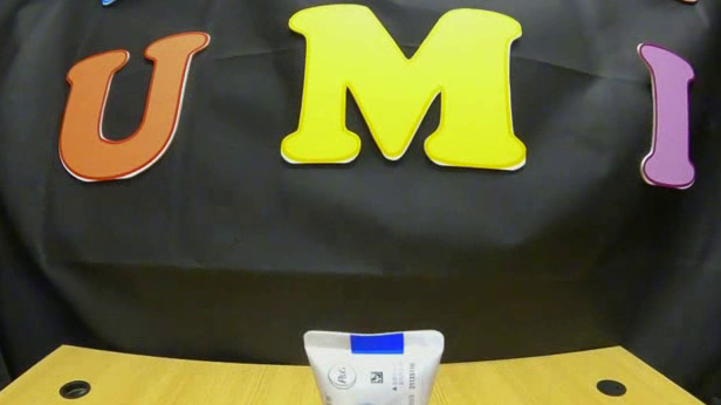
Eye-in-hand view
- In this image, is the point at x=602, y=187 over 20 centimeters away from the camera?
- yes
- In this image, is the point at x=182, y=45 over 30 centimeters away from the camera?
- yes
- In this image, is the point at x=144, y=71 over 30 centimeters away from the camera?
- yes
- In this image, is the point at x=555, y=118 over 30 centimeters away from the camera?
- yes
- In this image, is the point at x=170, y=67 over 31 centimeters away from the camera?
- yes
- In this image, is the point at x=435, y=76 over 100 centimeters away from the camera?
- no
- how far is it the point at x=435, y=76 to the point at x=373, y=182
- Somewhere around 21.4 centimeters.
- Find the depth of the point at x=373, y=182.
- Depth: 52.8 centimeters.
